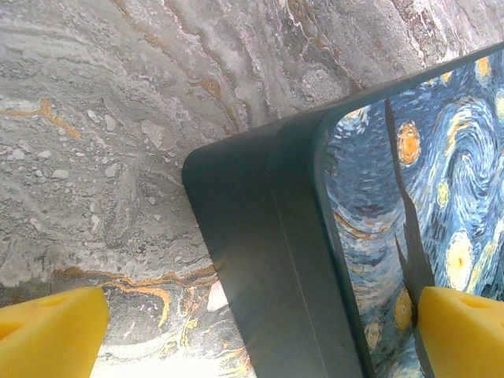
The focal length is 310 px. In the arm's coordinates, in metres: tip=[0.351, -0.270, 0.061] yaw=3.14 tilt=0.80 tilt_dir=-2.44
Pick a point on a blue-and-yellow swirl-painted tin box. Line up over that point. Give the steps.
Blue-and-yellow swirl-painted tin box: pixel (363, 200)
Where the gripper would land: (193, 276)
Gap right in the image: about 0.009 m
Gap up in the image: about 0.031 m
Image right, in the arm's axes = (cos(yaw), sin(yaw)) = (cos(3.14), sin(3.14)) = (-1.000, 0.002)
Image up, in the arm's axes = (-sin(yaw), cos(yaw)) = (-0.002, -1.000)
Move = gap right * image right + gap up * image up = 0.009 * (-1.000, 0.002) + 0.031 * (-0.002, -1.000) = (-0.009, -0.031) m
Target = tip + move = (0.351, -0.270) + (-0.009, -0.031) = (0.342, -0.301) m
Length of the move = sqrt((-0.009)^2 + (-0.031)^2) = 0.032 m
Lined up before the move (within 0.02 m)? 0.032 >= 0.02, so no
